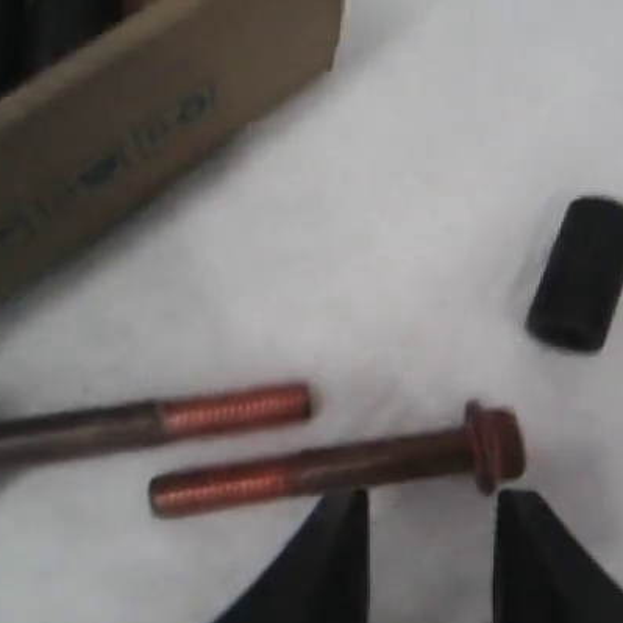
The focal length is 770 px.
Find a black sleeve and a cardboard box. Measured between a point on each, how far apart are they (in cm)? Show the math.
Black sleeve: pixel (583, 274), depth ≈ 16.7 cm
Cardboard box: pixel (100, 124), depth ≈ 13.4 cm
Offset in the image plane ≈ 9.3 cm
Depth offset = 16.7 - 13.4 = 3.3 cm
Distance = √(offset in the image plane² + depth offset²) = √(9.3² + 3.3²) = 9.9 cm
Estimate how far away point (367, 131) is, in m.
0.185
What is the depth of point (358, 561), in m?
0.102
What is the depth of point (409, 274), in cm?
17.9
